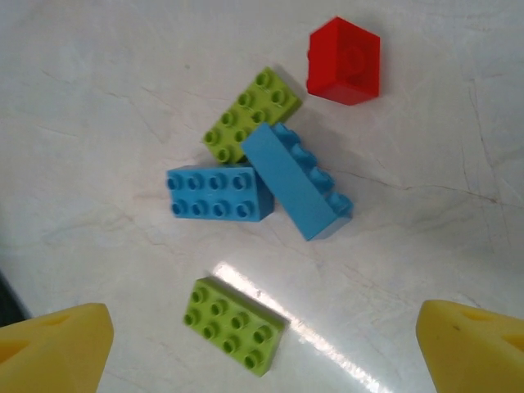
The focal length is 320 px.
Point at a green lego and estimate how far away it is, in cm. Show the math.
Location: (268, 101)
Edges: (213, 155), (285, 83)
Size in pixels = sqrt((285 - 213)**2 + (155 - 83)**2) = 102 px
Physical size ~ 6.2 cm
Distance from the camera = focal length * physical size / size in pixels = 320 * 6.2 / 102 = 19.5 cm
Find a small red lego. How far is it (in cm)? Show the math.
Location: (345, 51)
Edges: (308, 58), (379, 62)
Size in pixels = sqrt((379 - 308)**2 + (62 - 58)**2) = 71 px
Physical size ~ 3.6 cm
Distance from the camera = focal length * physical size / size in pixels = 320 * 3.6 / 71 = 16.2 cm
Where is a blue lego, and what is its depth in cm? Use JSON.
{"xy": [286, 167], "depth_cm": 16.0}
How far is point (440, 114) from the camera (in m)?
0.16
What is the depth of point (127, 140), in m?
0.26
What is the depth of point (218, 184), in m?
0.19
